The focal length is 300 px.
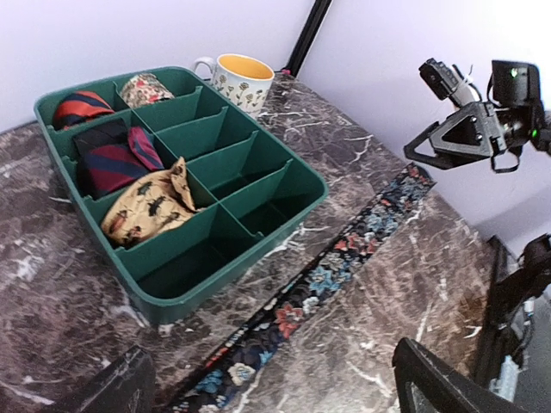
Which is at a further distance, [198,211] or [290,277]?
[290,277]

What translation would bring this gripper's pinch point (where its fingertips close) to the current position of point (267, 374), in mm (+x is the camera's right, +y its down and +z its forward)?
(-3, 105, 158)

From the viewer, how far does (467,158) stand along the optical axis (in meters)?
0.303

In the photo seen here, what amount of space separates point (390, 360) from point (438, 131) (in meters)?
0.267

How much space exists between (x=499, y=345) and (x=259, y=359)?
43.2 cm

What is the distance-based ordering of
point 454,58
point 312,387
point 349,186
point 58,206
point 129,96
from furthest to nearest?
1. point 454,58
2. point 349,186
3. point 129,96
4. point 58,206
5. point 312,387

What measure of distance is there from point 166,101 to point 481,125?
0.387 m

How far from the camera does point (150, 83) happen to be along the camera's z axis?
13.86 inches

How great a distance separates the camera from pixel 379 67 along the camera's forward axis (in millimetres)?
662

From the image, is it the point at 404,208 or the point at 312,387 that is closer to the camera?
the point at 312,387

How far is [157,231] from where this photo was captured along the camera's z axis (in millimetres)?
246

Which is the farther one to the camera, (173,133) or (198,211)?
(173,133)

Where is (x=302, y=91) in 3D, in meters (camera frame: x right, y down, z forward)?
(0.086, -0.289, 0.696)

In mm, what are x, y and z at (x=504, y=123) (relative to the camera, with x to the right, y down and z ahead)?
(306, -109, 288)

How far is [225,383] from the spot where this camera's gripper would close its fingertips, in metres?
0.167

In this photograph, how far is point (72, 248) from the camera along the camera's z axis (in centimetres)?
26.1

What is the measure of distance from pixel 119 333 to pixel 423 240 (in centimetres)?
47.5

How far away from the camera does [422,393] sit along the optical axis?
0.070 m

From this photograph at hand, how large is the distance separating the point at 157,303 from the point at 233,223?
11.3 cm

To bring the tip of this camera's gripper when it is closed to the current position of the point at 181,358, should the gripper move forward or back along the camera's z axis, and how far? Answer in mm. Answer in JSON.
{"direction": "forward", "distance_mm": 143}

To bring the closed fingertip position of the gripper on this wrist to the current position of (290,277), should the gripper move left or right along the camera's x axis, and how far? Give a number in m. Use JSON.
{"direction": "right", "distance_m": 0.023}

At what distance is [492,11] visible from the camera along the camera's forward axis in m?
0.414

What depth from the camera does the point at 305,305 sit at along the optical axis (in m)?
0.295

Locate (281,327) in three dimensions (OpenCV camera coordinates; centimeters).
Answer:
(1.2, 11.6, 27.1)

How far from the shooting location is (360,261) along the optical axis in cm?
37.5

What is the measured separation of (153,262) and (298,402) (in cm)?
19.2

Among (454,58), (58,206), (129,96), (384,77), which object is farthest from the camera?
(384,77)
